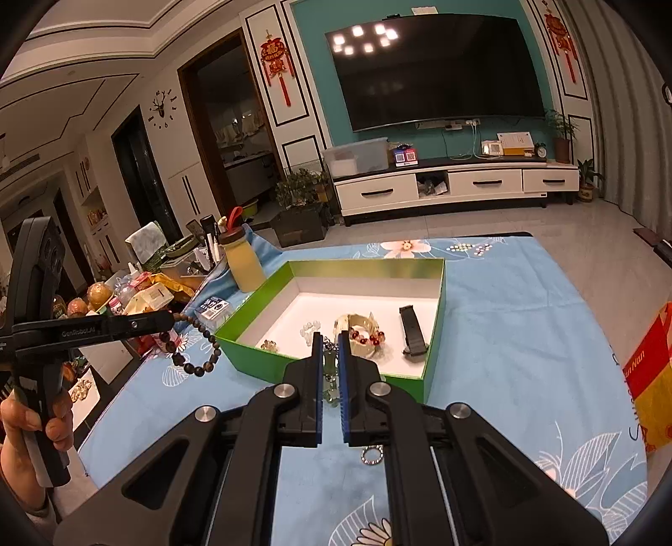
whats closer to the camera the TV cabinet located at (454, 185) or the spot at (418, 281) The spot at (418, 281)
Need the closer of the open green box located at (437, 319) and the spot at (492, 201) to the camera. The open green box located at (437, 319)
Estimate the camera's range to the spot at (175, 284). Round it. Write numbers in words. Fifty-four centimetres
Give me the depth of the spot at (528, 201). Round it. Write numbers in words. One hundred fifty-three centimetres
